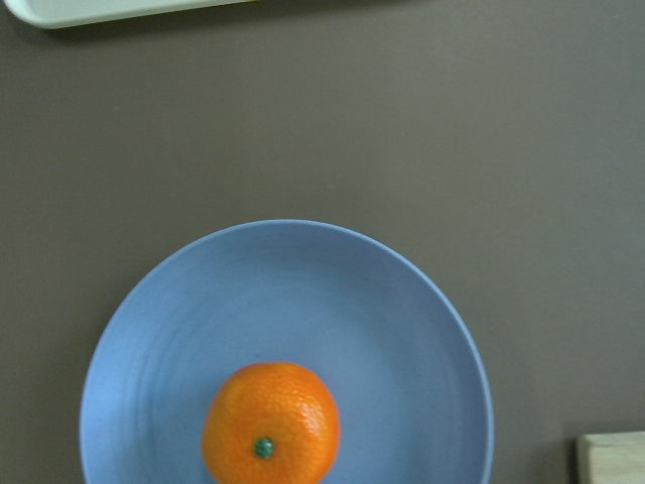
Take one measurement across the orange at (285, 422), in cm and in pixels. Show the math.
Actual size: about 6.9 cm
Endpoints: (206, 422), (339, 422)
Apparent size = 339 - 206 = 133 px
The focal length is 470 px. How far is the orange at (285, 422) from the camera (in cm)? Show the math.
Distance from the camera = focal length * actual size / apparent size = 470 * 6.9 / 133 = 24.4 cm
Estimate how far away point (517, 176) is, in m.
0.28
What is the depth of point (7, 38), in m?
0.31
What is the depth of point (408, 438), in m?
0.27
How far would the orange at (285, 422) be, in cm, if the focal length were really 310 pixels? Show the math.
Distance from the camera = focal length * actual size / apparent size = 310 * 6.9 / 133 = 16.1 cm
